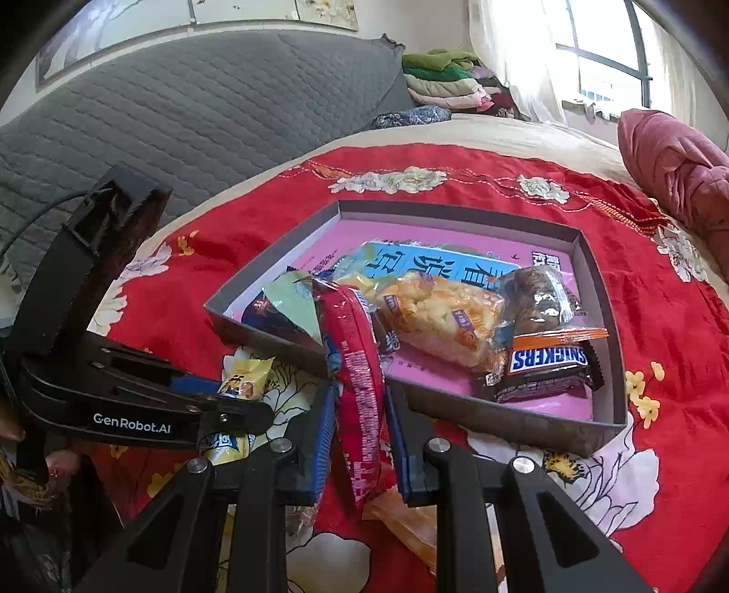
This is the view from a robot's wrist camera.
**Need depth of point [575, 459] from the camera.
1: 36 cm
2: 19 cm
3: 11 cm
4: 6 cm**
3

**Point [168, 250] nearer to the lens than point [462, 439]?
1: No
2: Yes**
1

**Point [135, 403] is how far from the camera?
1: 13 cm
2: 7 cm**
2

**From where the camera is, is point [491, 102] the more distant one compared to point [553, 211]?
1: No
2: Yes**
2

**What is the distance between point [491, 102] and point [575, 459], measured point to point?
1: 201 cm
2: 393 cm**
1

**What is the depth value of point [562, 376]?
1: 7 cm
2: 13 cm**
2

